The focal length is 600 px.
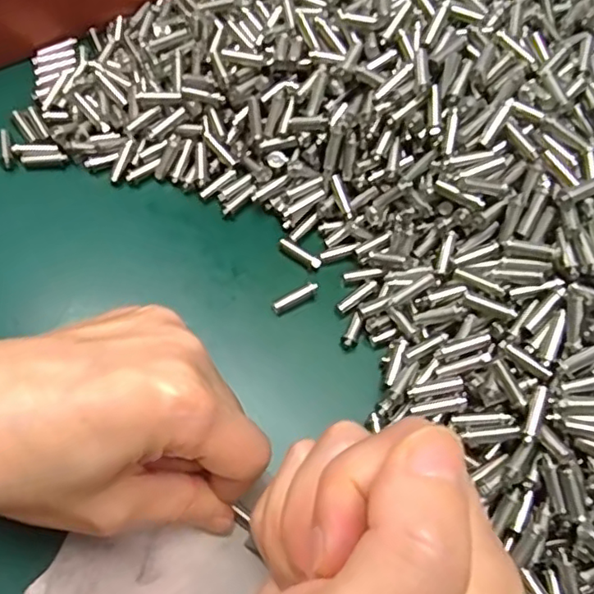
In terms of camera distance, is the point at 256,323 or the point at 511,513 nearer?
the point at 511,513

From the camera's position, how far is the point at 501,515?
21.3cm

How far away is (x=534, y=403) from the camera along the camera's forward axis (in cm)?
21.4

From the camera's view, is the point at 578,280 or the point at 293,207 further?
the point at 293,207

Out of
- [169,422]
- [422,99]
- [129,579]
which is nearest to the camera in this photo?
[169,422]

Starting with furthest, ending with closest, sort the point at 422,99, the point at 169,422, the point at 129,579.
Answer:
the point at 422,99, the point at 129,579, the point at 169,422

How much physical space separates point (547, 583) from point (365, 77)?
0.210 meters

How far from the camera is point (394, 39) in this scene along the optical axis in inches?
10.25

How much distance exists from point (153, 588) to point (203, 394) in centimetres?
8.7

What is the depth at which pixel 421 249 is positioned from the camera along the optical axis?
259 millimetres

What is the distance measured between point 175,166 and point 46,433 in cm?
15.6

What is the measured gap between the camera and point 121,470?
17.4 centimetres

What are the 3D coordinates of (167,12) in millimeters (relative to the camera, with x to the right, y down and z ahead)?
(-67, -148, 314)

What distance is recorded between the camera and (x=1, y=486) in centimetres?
16.4

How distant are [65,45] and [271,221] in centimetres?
15.2

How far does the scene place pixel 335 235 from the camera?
27.4cm

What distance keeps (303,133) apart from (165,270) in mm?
88

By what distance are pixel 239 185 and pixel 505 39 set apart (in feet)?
0.436

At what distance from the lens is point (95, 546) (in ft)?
0.708

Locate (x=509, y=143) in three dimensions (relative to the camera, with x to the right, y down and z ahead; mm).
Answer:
(88, -63, 248)

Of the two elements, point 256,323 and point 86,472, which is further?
point 256,323

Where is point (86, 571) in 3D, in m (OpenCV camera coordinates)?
(-0.073, 0.096, 0.210)

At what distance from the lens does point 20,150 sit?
0.285 metres
